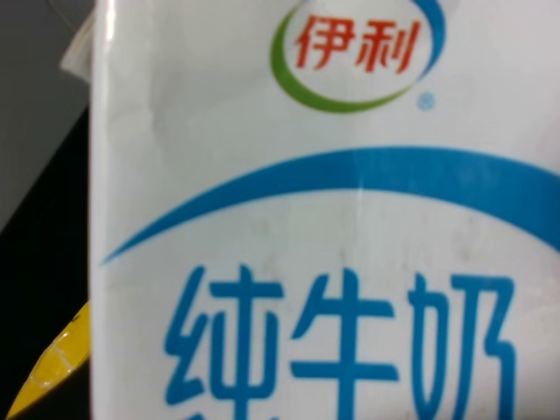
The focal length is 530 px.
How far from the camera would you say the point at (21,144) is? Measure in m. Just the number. 0.470
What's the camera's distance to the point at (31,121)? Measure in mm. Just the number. 479
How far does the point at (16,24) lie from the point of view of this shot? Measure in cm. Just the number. 49.9
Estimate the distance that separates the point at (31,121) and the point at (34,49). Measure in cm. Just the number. 7.3
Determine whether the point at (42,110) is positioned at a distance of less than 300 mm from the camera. No
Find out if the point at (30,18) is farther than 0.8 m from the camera No
